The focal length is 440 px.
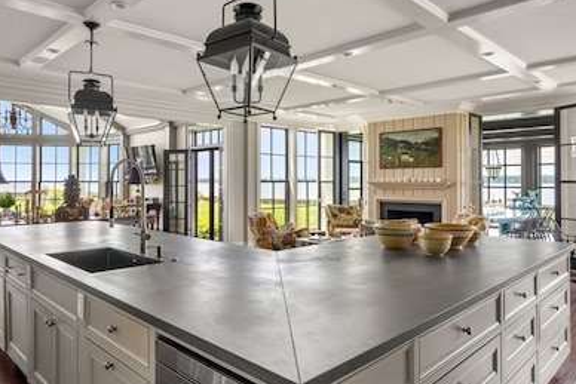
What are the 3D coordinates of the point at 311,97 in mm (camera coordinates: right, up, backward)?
(330, 1469, -6804)

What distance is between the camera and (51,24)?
3.40 metres

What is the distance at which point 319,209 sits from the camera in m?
9.76

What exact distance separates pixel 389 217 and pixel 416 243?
5636 millimetres

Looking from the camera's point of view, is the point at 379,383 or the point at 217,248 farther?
the point at 217,248

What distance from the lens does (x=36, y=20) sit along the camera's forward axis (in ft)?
10.8

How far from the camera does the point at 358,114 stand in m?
8.75

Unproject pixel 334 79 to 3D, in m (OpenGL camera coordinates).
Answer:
(0.56, 1.42, -5.54)

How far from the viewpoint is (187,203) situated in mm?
8649

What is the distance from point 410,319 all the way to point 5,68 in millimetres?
5003

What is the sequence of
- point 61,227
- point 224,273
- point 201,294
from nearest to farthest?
point 201,294
point 224,273
point 61,227

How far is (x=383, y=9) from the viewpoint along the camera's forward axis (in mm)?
3299

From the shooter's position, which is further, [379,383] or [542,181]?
[542,181]

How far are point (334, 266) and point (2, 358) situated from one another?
258 cm

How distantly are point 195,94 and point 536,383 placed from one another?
5193 millimetres

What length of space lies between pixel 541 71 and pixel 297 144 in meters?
4.73

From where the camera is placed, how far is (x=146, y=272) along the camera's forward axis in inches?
80.2

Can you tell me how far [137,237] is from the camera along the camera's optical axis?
313cm

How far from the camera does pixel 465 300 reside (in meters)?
1.72

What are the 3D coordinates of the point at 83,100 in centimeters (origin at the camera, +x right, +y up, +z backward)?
(-137, 62, -282)

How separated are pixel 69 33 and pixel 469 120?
6487 mm

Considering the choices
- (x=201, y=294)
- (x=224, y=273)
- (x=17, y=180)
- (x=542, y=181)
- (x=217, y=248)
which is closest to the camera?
(x=201, y=294)

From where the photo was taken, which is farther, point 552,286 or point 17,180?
point 17,180
